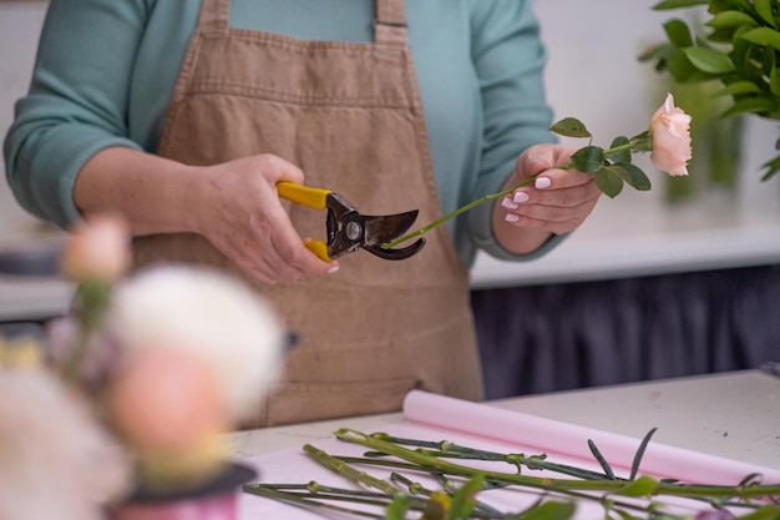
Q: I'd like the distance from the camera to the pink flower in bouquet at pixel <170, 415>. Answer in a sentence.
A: By my estimate, the pink flower in bouquet at pixel <170, 415> is 902 mm from the camera.
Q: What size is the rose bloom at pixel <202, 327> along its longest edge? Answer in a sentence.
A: Measured end to end, the rose bloom at pixel <202, 327> is approximately 104 mm.
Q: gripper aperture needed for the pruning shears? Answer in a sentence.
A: A gripper closing on the pruning shears needs an opening of about 48 mm.
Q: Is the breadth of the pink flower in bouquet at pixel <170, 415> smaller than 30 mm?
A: nope
